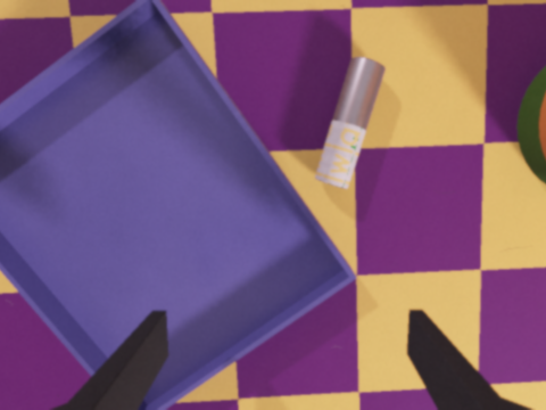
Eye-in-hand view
### Now find how far the tray at (140, 205) is from the battery at (350, 121).
94 mm

### Checking: how far is the battery at (350, 121) from my camera right now?
146 mm

### What's the range from the camera to point (539, 355)?
170 mm

### distance from camera to the tray at (140, 205)?
166 mm

### What is the distance between the camera and point (501, 154)?
159 mm

### What's the range from the camera to point (93, 345)?
174 mm

### Can you tell how far point (391, 395) is from the camera?
176 mm

### Report the point-to-point distance between point (501, 154) and point (24, 71).
202 mm

